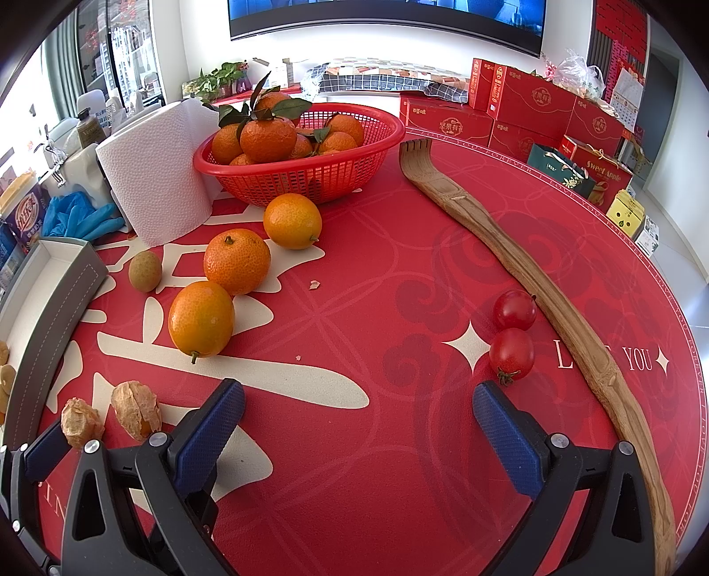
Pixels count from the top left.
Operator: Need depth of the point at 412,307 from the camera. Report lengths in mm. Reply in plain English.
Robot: From the viewpoint of this photo, the point at 412,307 is 143 millimetres away.
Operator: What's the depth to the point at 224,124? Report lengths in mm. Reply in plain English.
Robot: The range from the camera to the point at 224,124 is 173 millimetres.
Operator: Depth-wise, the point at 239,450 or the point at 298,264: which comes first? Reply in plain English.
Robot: Comparing how far the point at 239,450 and the point at 298,264 are from the camera, the nearer is the point at 239,450.
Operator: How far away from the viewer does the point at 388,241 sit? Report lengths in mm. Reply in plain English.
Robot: The point at 388,241 appears at a camera distance of 173 millimetres.
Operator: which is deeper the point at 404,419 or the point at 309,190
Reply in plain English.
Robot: Of the point at 404,419 and the point at 309,190, the more distant from the viewpoint is the point at 309,190.
